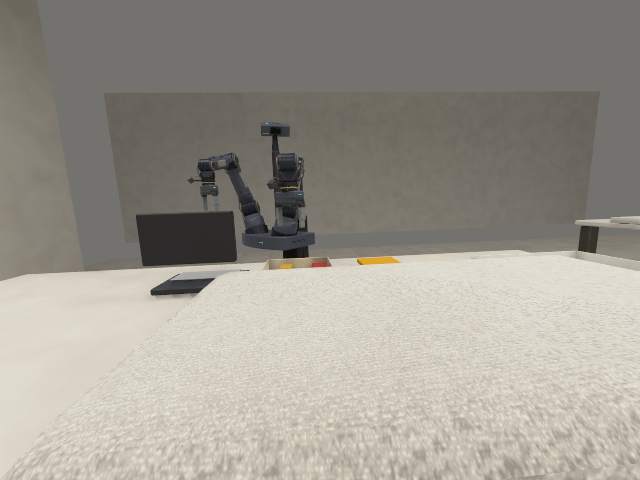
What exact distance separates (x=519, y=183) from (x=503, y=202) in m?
0.841

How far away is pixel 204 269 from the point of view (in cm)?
111.6

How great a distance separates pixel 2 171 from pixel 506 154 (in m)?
11.749

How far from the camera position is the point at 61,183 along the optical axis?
11.655ft

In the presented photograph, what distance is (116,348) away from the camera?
50.3 cm

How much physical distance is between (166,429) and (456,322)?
296 millimetres

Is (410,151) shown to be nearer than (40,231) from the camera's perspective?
No

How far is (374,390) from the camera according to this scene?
0.640ft

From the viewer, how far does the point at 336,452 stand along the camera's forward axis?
0.162 meters

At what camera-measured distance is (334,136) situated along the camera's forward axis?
8082 millimetres

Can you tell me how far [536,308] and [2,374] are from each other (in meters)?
0.851

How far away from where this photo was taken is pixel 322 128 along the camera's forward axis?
801.9cm

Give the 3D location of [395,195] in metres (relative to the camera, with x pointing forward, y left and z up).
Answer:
(8.507, -2.565, 1.512)

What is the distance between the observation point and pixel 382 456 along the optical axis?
0.162m

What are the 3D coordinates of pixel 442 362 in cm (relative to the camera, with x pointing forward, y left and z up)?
(22.4, -11.0, -11.0)

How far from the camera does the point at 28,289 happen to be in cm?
91.2

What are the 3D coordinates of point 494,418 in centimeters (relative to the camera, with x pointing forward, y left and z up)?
(17.5, -12.2, -12.5)

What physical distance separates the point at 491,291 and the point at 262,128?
1.504 meters

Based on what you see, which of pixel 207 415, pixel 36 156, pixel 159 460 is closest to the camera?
pixel 159 460

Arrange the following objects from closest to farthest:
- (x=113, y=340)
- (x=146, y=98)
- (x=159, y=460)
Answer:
(x=159, y=460)
(x=113, y=340)
(x=146, y=98)

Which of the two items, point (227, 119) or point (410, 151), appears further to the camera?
point (410, 151)

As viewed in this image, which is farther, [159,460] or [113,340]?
[113,340]

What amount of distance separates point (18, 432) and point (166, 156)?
9120 mm
